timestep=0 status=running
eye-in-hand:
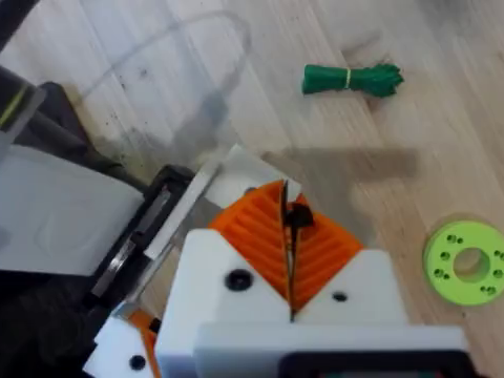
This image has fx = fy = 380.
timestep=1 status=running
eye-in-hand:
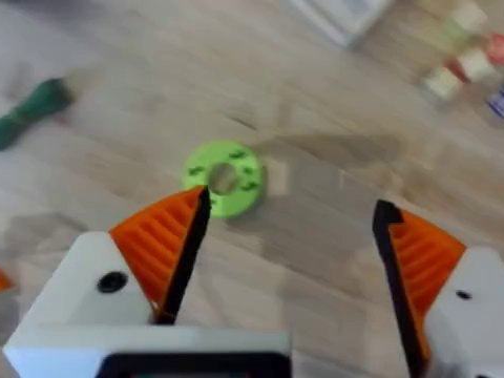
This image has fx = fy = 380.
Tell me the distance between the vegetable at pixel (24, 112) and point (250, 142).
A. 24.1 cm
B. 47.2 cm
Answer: A
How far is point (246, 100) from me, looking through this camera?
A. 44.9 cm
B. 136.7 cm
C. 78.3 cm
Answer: A
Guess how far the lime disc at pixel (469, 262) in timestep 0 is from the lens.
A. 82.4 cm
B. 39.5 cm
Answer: B
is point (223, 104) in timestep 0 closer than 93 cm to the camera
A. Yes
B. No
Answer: A
